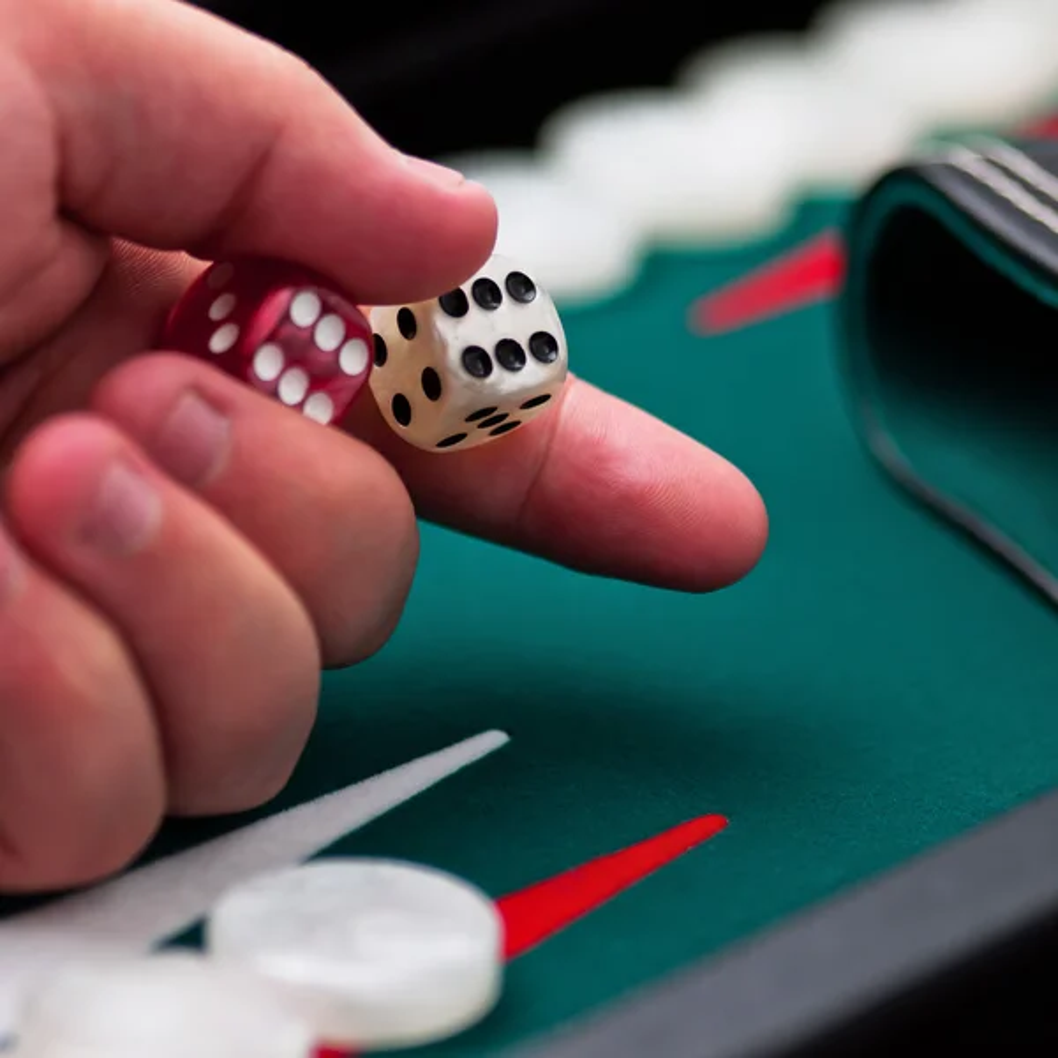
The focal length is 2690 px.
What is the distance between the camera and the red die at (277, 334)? 193 millimeters.
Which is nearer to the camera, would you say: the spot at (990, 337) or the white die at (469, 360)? The white die at (469, 360).
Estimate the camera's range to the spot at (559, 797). 206 millimeters.
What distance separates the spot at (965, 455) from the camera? 258 millimeters.
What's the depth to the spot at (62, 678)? 177 millimeters.
